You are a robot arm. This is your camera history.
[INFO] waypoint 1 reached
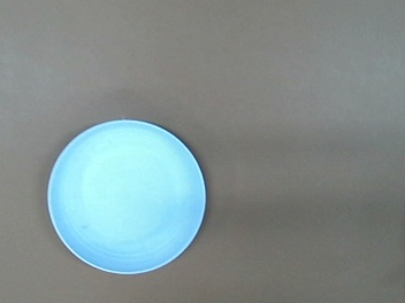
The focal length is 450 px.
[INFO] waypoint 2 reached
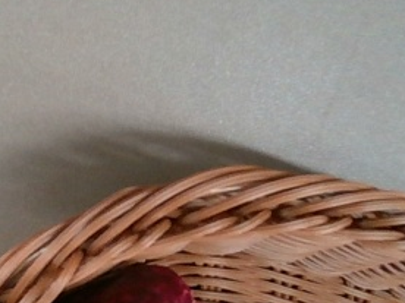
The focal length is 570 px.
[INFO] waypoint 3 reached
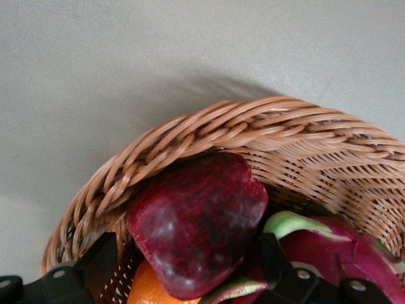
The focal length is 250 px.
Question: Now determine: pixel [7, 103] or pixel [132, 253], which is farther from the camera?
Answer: pixel [132, 253]

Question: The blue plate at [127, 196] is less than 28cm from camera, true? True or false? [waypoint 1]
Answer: false

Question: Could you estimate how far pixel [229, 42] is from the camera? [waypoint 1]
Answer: 58.2cm

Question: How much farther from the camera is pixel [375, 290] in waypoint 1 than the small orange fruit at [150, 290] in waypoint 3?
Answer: 49.0cm

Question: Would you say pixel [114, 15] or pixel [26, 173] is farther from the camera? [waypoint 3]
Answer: pixel [26, 173]

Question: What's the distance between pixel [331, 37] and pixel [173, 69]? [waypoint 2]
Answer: 6.1cm

